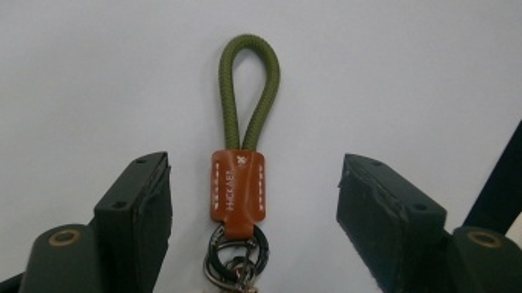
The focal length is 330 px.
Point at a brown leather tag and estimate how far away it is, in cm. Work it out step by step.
Pixel: (238, 206)
Endpoints: (238, 150), (238, 238)
Span in pixels = 238 - 150 = 88 px
Real span ≈ 4.1 cm
Distance = focal length * real span / span in pixels = 330 * 4.1 / 88 = 15.4 cm
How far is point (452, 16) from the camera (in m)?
0.206
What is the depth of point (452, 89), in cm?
19.5
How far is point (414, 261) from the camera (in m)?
0.078
